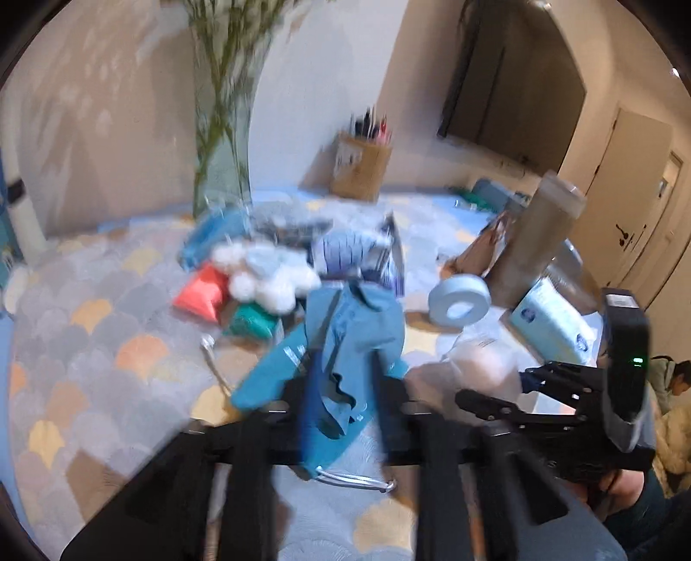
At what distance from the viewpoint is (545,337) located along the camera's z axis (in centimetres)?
26.3

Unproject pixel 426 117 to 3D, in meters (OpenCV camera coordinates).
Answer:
(0.189, -0.378, 0.480)

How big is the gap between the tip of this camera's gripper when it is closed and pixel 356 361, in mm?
54

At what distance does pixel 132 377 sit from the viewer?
0.16 metres

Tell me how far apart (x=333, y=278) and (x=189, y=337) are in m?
0.15

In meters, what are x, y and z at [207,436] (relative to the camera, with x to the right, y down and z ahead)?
(-0.042, 0.047, 0.066)

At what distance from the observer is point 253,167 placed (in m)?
0.39

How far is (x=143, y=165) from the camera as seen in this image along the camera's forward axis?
27.9 cm

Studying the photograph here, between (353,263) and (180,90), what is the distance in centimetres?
33.8

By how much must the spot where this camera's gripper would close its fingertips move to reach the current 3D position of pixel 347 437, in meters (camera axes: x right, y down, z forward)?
(0.005, 0.075, 0.041)

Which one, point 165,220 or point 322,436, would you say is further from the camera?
point 165,220

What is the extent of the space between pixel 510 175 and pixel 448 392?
1.02 m

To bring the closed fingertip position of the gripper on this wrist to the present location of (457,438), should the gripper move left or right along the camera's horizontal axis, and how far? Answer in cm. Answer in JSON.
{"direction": "right", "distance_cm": 3.5}

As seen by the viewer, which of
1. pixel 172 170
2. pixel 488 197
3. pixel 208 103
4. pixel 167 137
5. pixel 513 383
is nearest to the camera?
pixel 513 383

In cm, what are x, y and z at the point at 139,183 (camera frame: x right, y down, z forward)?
(-30.7, -15.7, 29.3)

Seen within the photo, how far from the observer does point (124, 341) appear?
178 millimetres

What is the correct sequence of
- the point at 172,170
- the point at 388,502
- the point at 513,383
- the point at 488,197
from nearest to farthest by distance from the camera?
the point at 388,502 < the point at 513,383 < the point at 172,170 < the point at 488,197

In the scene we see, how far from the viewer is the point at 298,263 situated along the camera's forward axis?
0.745ft

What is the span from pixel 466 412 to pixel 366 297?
129 mm

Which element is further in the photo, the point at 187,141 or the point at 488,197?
the point at 488,197

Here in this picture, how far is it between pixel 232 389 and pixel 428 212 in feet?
1.53

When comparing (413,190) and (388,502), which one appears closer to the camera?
(388,502)

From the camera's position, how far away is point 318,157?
1.447 feet

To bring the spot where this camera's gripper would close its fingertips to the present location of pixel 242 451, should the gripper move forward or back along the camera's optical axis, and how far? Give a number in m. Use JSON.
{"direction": "back", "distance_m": 0.072}

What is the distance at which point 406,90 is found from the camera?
16.13 inches

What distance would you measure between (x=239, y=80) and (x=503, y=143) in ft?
2.02

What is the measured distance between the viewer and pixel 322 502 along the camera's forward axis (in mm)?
136
